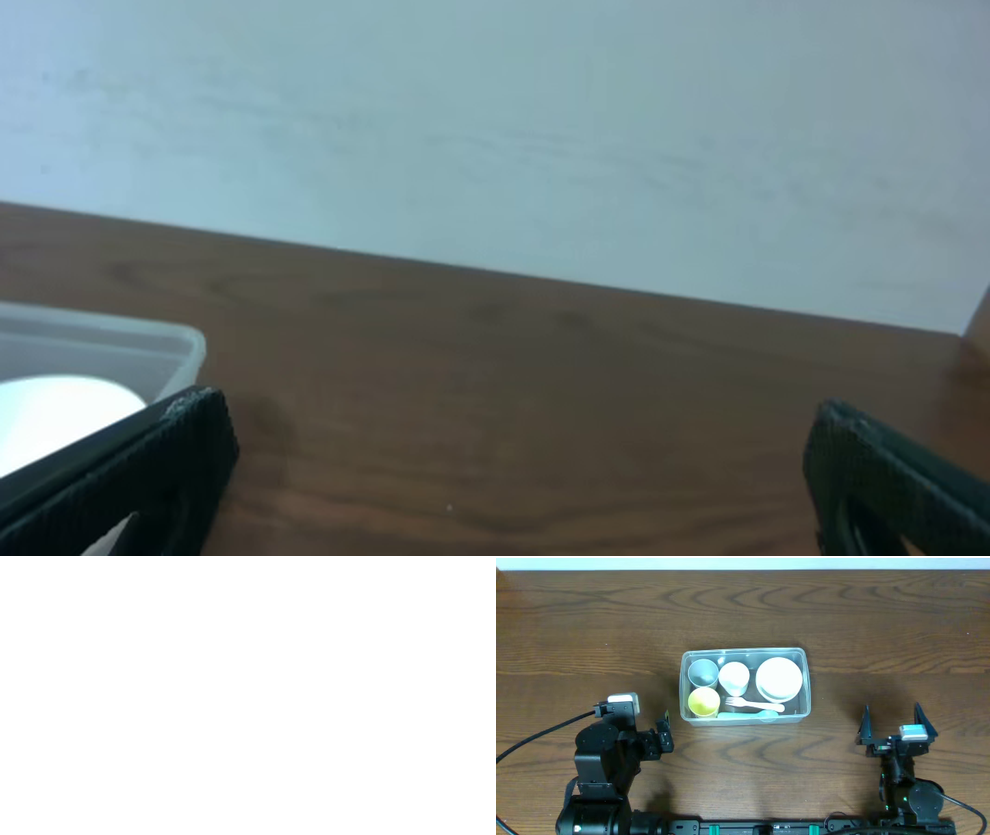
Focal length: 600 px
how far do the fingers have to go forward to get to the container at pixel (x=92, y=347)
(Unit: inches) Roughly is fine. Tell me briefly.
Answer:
7 in in the pointing direction.
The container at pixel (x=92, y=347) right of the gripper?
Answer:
No.
